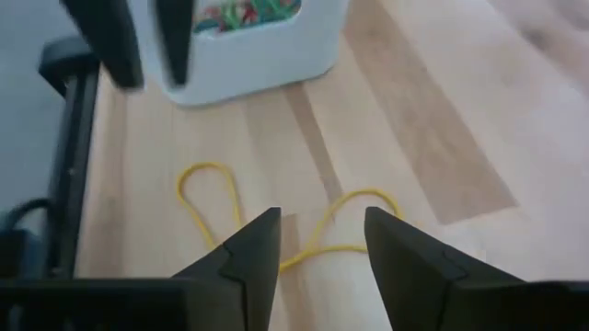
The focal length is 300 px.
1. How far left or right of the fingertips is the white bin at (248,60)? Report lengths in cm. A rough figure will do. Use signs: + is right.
-4
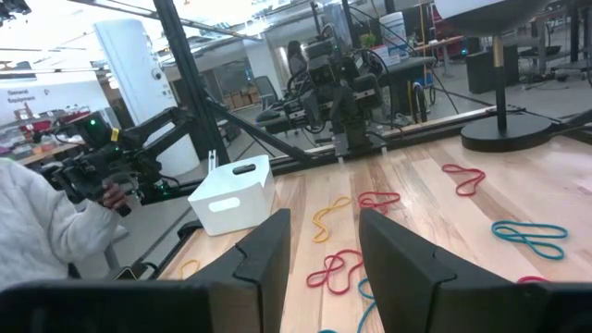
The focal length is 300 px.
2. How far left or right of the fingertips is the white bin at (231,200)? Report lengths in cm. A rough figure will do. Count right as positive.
-13
